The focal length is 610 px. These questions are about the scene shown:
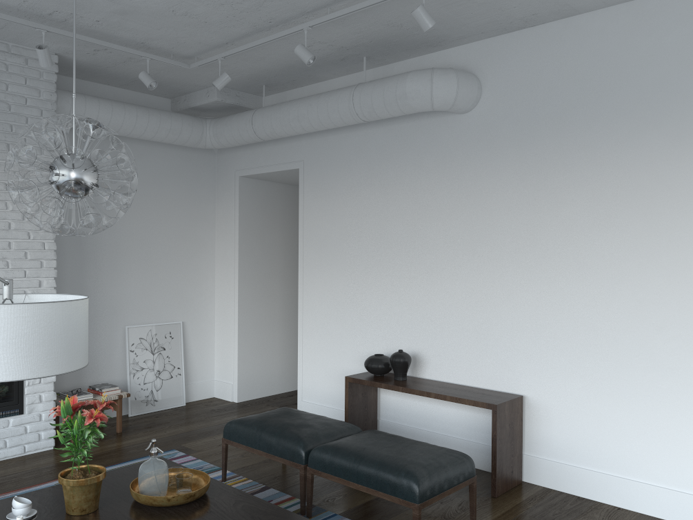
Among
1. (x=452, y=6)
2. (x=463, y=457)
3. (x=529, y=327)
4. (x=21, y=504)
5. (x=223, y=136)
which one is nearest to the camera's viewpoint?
(x=21, y=504)

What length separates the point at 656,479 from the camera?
3.78m

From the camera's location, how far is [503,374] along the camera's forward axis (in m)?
4.48

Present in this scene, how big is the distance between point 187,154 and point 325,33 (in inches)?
105

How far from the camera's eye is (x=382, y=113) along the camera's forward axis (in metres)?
4.78

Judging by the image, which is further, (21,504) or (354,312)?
(354,312)

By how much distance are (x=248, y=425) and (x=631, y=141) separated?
122 inches

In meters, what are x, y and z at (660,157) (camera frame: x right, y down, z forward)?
(1.93, -0.63, 3.76)

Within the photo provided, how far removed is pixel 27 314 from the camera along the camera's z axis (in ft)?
5.25

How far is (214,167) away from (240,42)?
2.33 m

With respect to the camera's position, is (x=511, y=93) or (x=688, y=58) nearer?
(x=688, y=58)

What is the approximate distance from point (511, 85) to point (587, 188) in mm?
962

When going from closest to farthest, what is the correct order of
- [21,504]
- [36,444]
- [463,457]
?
1. [21,504]
2. [463,457]
3. [36,444]

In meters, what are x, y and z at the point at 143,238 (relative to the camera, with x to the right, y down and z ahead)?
(-2.06, -0.22, 6.20)

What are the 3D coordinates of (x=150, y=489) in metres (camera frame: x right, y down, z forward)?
(-0.94, 1.10, 2.92)

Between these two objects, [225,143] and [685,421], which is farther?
[225,143]

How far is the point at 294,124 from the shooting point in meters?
5.39

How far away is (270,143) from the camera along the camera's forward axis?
6219mm

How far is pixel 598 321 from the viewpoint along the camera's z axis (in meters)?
4.02

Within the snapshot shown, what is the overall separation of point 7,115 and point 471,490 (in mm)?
4286

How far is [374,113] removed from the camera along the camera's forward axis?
4.82 m

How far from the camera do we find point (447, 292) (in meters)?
4.79

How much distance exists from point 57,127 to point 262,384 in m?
4.59
